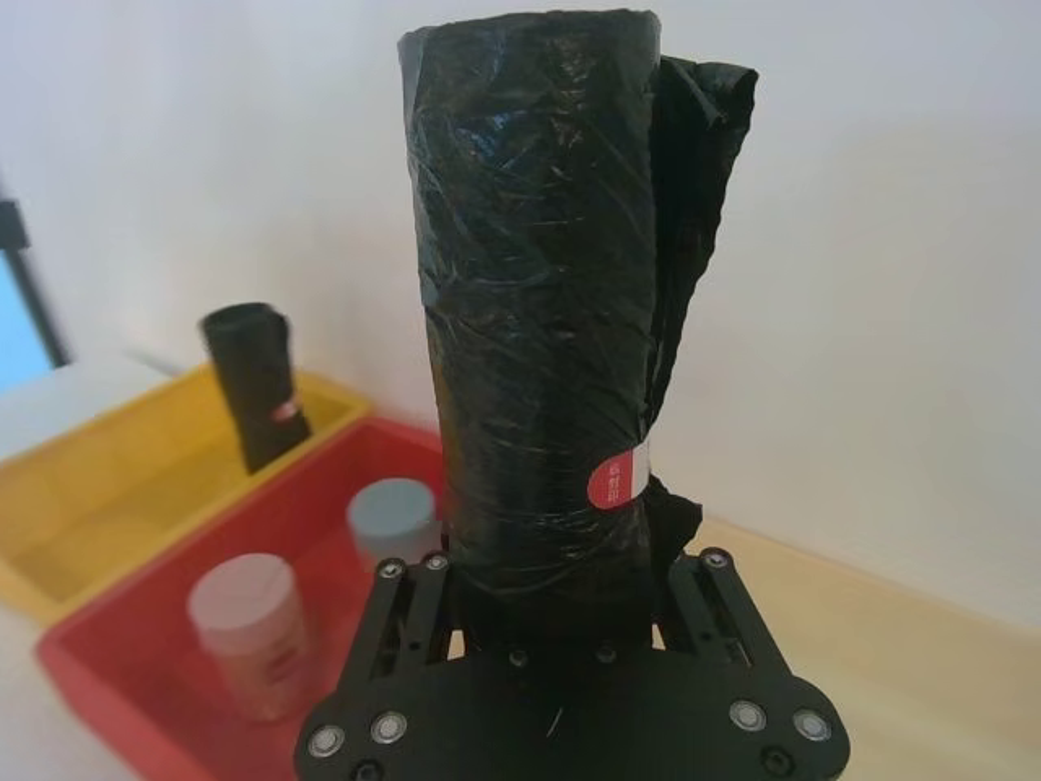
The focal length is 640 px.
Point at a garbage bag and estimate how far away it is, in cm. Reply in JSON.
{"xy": [244, 334], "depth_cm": 40.1}
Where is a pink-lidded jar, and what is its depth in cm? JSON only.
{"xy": [244, 606], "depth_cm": 31.2}
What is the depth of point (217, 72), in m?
0.448
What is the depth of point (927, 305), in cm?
26.6
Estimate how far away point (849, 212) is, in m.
0.267
